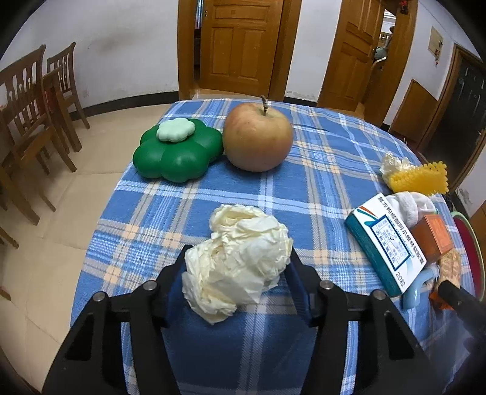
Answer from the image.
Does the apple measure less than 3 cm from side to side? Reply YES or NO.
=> NO
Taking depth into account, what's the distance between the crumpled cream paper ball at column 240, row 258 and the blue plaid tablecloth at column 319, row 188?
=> Going straight from the crumpled cream paper ball to the blue plaid tablecloth covers 13 cm.
